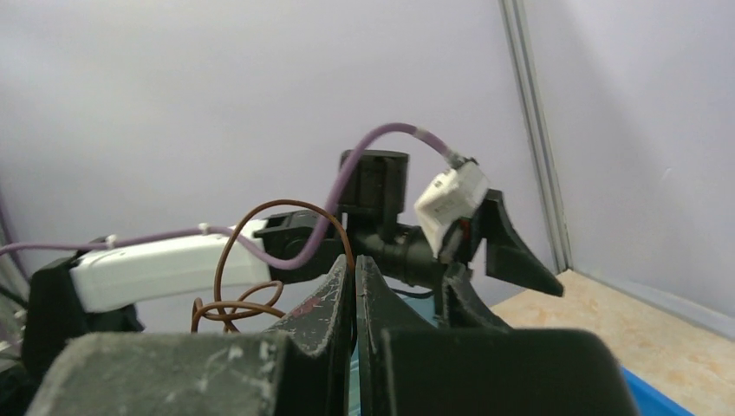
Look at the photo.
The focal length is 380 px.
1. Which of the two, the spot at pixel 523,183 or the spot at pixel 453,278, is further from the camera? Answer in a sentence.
Between the spot at pixel 453,278 and the spot at pixel 523,183, the one that lies farther from the camera is the spot at pixel 523,183.
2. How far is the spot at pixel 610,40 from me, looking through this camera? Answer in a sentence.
The range from the camera to the spot at pixel 610,40 is 24.1 in.
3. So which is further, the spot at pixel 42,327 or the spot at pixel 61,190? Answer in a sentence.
For the spot at pixel 42,327 versus the spot at pixel 61,190, the deeper object is the spot at pixel 61,190.
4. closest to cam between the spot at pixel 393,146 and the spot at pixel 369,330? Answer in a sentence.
When the spot at pixel 393,146 and the spot at pixel 369,330 are compared by distance to the camera, the closer is the spot at pixel 369,330.
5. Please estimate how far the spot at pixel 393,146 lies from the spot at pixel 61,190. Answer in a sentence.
A straight line from the spot at pixel 393,146 to the spot at pixel 61,190 would be 23.4 in long.
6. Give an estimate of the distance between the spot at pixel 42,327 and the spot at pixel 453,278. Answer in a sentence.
distance from the spot at pixel 42,327 to the spot at pixel 453,278 is roughly 14.9 in
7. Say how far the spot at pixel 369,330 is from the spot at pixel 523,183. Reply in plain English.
Straight-line distance, the spot at pixel 369,330 to the spot at pixel 523,183: 34.0 in.
